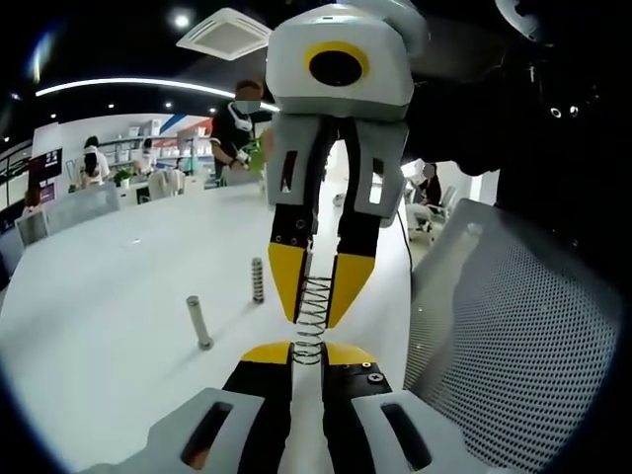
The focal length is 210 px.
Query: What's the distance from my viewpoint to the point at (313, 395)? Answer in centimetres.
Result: 13.9 centimetres
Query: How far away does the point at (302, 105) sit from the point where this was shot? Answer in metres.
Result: 0.101 metres
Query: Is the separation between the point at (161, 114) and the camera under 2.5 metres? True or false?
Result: False
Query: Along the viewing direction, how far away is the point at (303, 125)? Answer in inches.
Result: 4.5 inches
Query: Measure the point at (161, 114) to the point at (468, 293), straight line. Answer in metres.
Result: 5.662 metres
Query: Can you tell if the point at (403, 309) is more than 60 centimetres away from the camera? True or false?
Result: False
